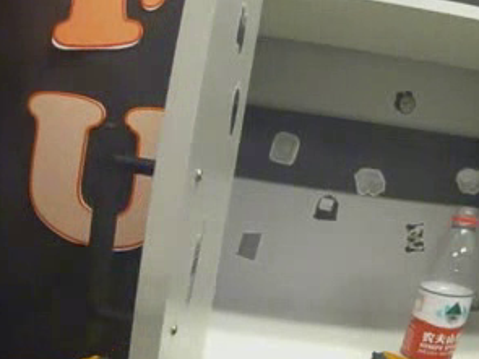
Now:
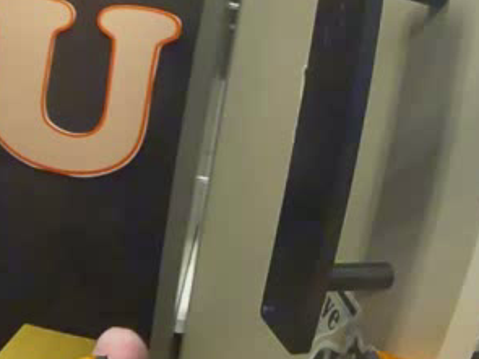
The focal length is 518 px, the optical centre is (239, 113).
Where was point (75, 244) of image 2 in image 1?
[104, 306]
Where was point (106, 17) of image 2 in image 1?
[131, 116]
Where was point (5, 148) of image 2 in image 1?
[45, 224]
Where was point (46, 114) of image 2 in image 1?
[81, 197]
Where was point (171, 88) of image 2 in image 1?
hidden
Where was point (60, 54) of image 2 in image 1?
[93, 147]
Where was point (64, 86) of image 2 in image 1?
[96, 174]
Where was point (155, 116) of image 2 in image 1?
hidden
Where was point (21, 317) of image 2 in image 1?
out of view
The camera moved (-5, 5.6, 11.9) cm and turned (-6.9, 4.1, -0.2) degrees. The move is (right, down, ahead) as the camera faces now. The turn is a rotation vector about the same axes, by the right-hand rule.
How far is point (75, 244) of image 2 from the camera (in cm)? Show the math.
In image 1: (104, 306)
Lens distortion: too large to triangulate
Depth ≈ 73.8 cm
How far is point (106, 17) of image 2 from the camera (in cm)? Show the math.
In image 1: (131, 116)
Lens distortion: too large to triangulate
Depth ≈ 72.9 cm
